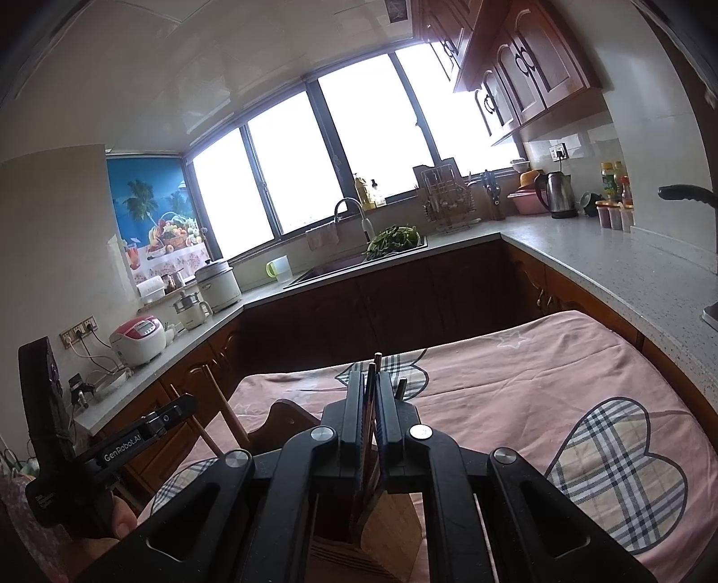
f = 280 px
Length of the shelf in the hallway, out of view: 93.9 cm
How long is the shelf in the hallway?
The shelf in the hallway is 93.9 cm long.
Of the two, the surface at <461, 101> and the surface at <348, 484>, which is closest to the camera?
surface at <348, 484>
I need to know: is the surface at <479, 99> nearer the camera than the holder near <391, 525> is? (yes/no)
no
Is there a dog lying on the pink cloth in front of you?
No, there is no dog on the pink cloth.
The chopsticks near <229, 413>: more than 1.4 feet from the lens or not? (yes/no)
no
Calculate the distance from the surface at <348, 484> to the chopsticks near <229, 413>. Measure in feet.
0.6
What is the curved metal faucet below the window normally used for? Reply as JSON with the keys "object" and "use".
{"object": "faucet", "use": "supplying water at the sink for washing and rinsing"}
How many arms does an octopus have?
An octopus has eight arms.
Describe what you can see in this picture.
A black gripper reaches over a table with a pink cloth in a kitchen that has wooden cabinets, a long countertop with appliances on it, and a wide window above the sink.
